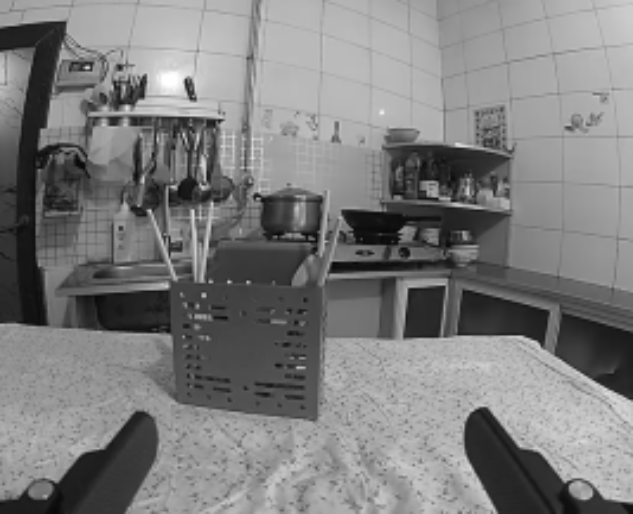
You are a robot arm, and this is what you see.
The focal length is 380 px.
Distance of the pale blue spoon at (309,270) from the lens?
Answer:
15.2 in.
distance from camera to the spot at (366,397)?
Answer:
14.7 in.
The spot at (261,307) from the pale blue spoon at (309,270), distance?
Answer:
2.8 in.
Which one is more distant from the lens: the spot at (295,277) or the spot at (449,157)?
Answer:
The spot at (449,157).
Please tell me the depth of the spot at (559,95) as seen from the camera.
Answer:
60.9 in.
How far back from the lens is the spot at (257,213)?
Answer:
68.4 in.
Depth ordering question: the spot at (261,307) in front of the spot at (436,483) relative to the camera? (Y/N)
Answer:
N.
